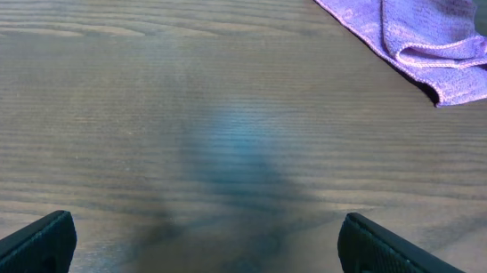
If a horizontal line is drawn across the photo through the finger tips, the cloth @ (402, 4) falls above it.
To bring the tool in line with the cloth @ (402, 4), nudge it right.
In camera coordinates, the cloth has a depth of 310 mm.
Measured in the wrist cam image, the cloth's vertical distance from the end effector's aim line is 53 mm up.
